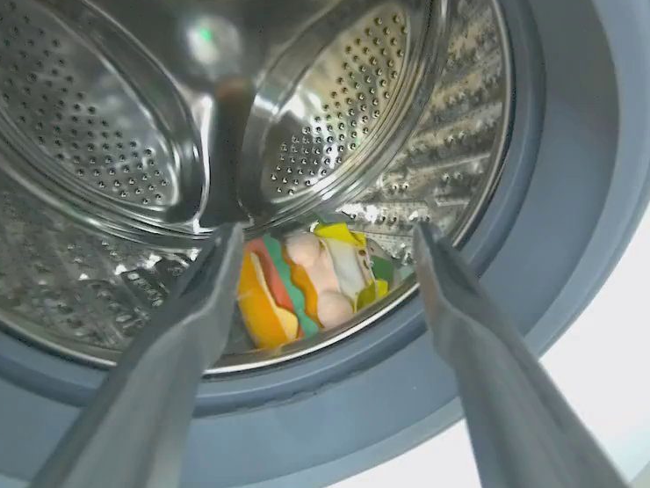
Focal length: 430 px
Input: What's the difference between how far the spot at pixel (353, 47) is and how far the spot at pixel (546, 120) is from the camera?
Output: approximately 0.276 metres
Input: What's the difference between how far the spot at pixel (168, 185) is and how far the shiny perforated steel drum at (69, 108) is from the camera?
Output: approximately 0.079 metres
Input: What's the difference between how far the plush toy at (306, 282) is and how far the spot at pixel (439, 479) is from the camera?
Output: approximately 0.113 metres
Input: What's the difference between how far the spot at pixel (264, 54) is and how far the spot at pixel (611, 74) is from the camera?
Output: approximately 0.321 metres
